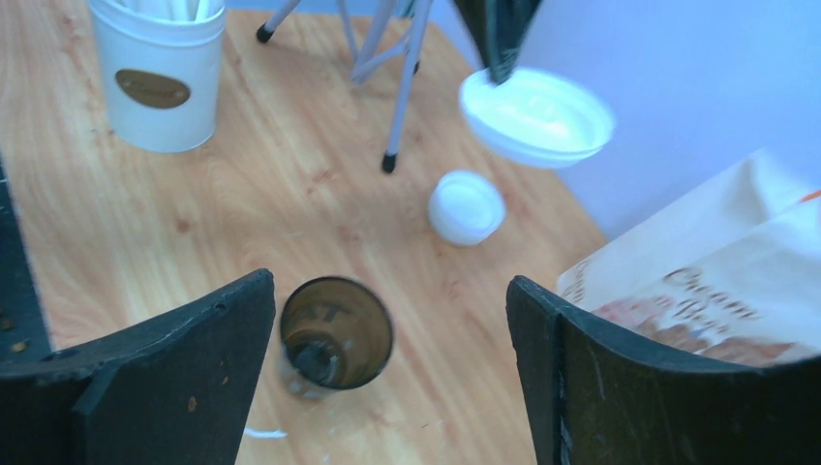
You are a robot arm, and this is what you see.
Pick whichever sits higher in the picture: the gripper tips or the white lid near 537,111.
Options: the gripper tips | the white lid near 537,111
the white lid near 537,111

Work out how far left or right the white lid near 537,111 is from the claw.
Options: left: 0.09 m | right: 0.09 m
right: 0.09 m

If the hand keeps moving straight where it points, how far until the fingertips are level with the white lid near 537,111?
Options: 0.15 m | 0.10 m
0.15 m

